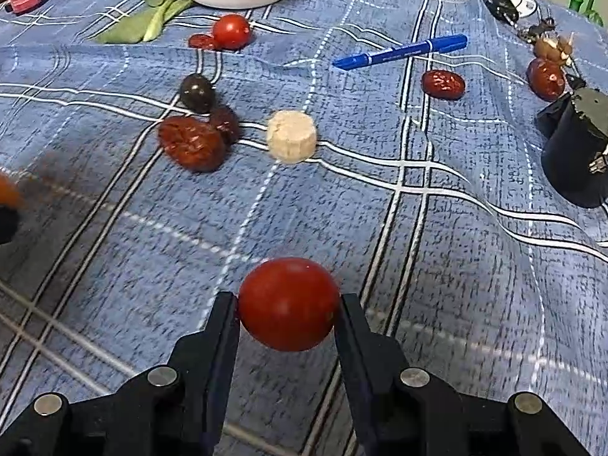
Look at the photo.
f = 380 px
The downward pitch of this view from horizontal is 58 degrees.
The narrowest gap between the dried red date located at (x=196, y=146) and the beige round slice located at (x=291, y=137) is 2.4 centimetres.
